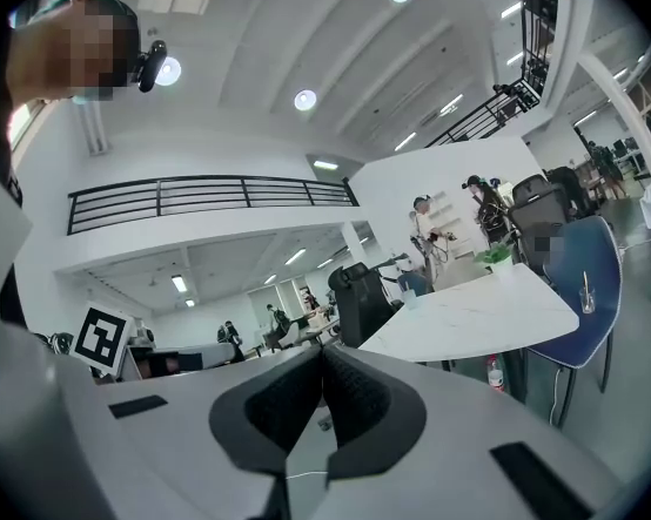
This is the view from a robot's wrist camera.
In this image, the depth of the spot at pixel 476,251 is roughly 106 inches.
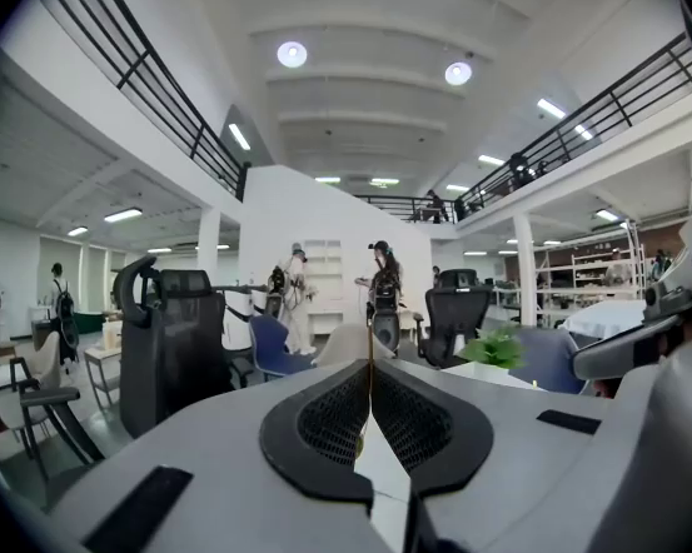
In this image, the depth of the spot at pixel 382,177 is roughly 276 inches.
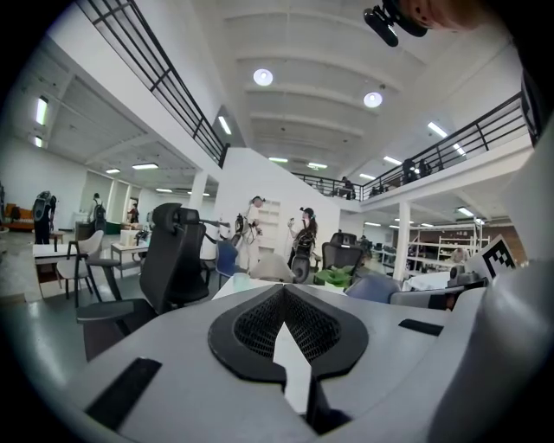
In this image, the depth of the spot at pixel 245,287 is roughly 21 inches.
